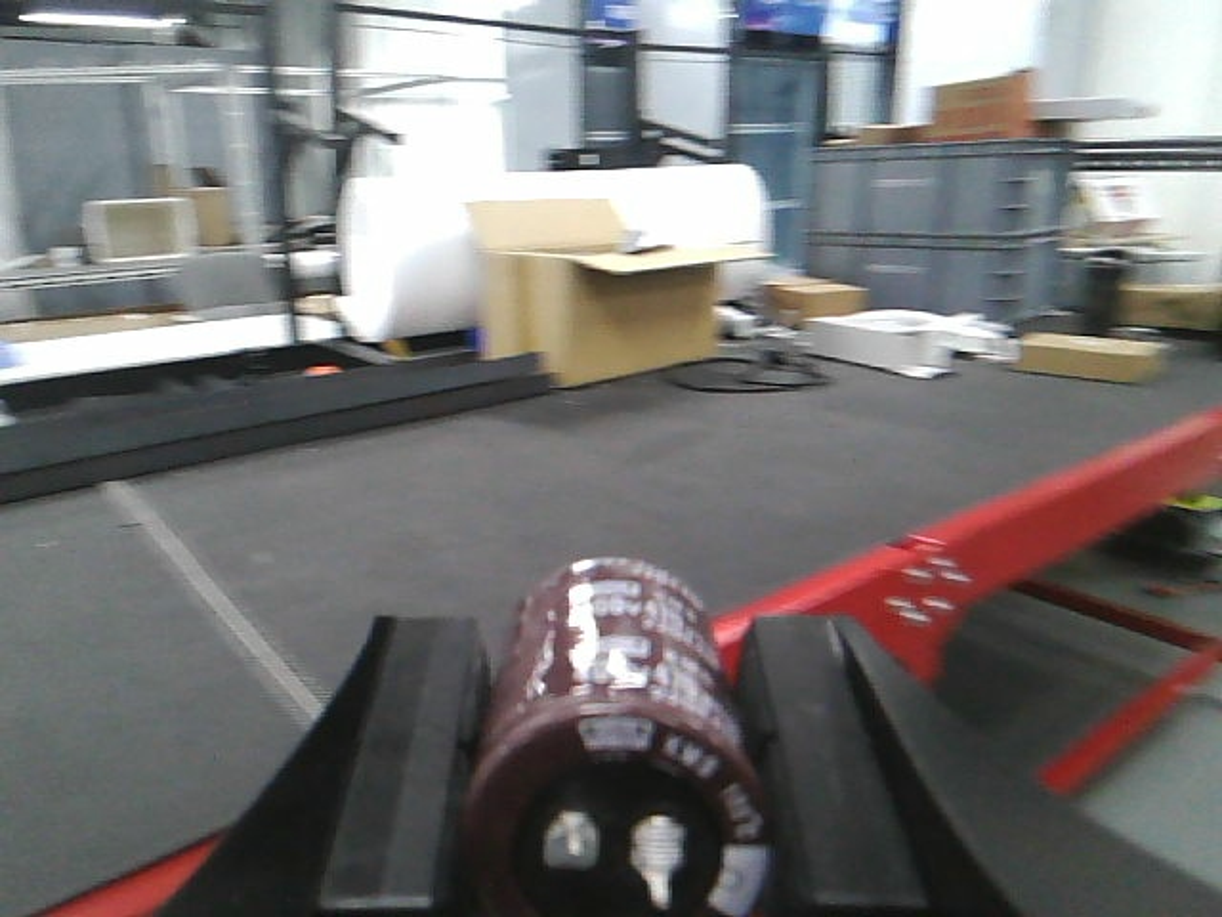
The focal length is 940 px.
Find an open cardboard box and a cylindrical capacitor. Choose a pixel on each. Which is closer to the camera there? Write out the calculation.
Open cardboard box: pixel (592, 297), depth: about 169.1 cm
Cylindrical capacitor: pixel (615, 688), depth: about 9.9 cm
Compare the depths: 9.9 < 169.1
Closer to the camera: cylindrical capacitor
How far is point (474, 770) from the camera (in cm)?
9.5
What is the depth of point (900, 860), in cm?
8.2
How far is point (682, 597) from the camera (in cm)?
12.7
